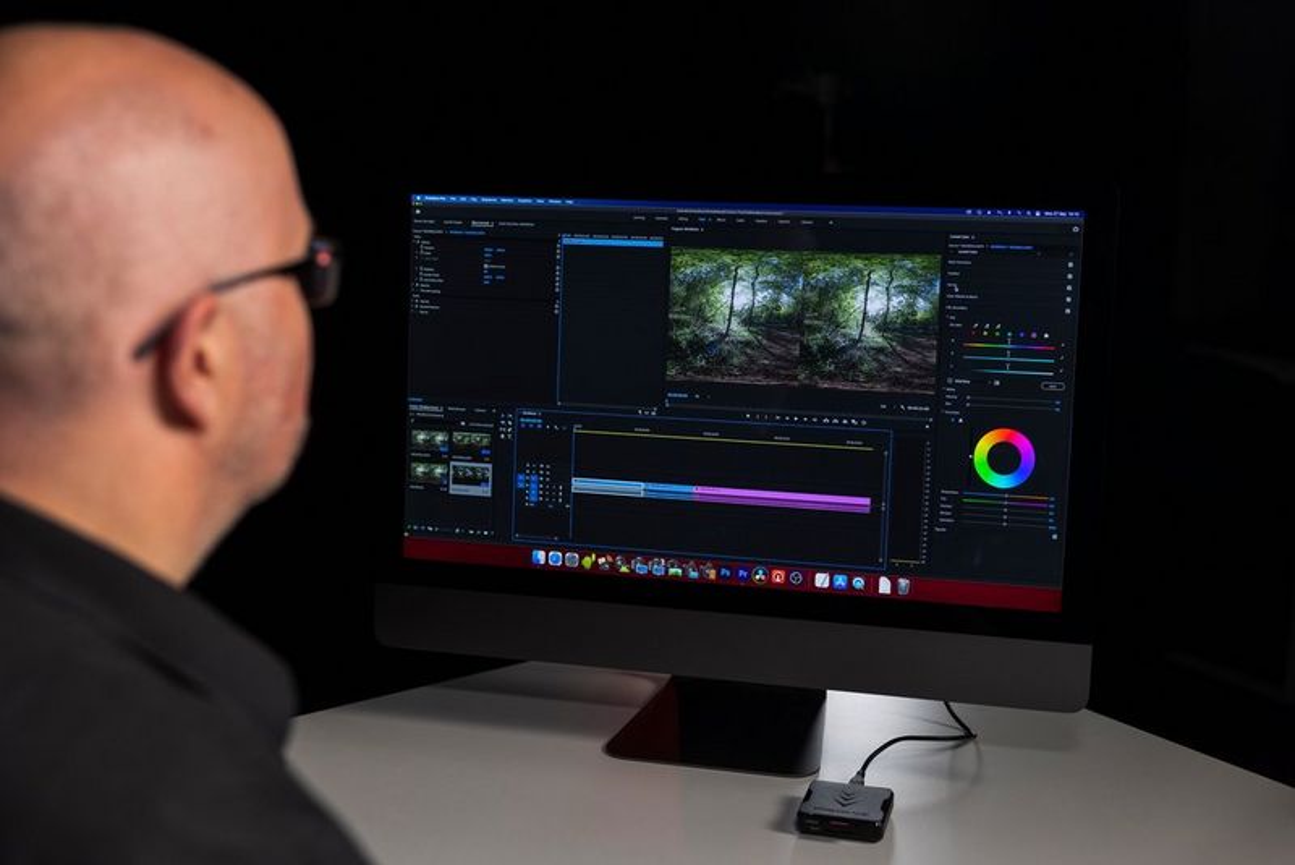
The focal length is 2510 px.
Q: need width of the computer monitor
A) 1.07 m B) 0.31 m C) 0.58 m D) 2.00 m
A: C
Q: Please estimate the real-world length of the black dock device, taking its longest visible dimension.
A) 0.07 m B) 0.02 m C) 0.04 m
A: A
Q: I'm curious how long the eyeglasses is.
A) 0.08 m B) 0.15 m C) 0.29 m
A: B
